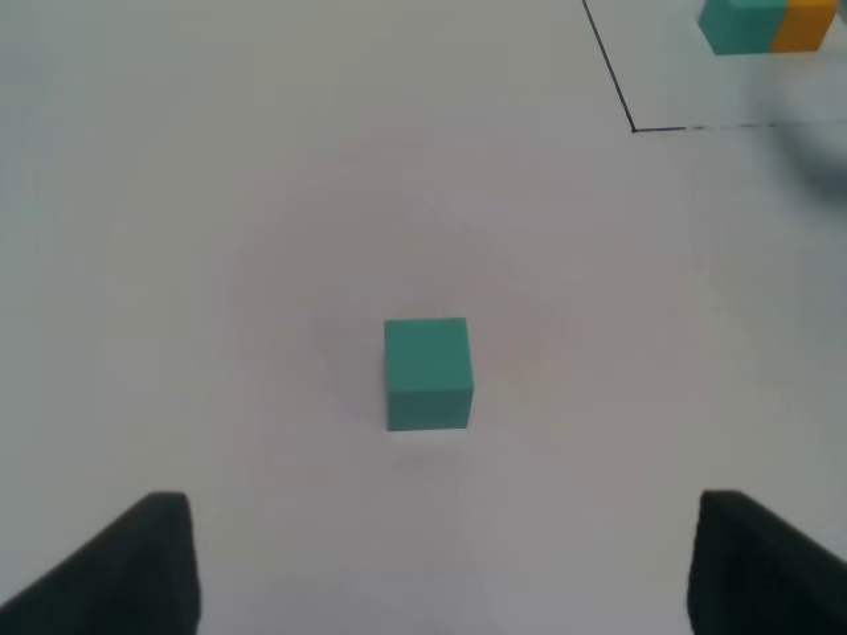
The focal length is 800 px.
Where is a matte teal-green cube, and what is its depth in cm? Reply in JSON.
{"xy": [428, 351], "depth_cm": 33.7}
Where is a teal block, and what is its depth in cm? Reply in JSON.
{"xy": [739, 27], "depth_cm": 51.9}
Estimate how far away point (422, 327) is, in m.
0.344
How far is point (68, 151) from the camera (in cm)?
46.0
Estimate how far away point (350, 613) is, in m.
0.311
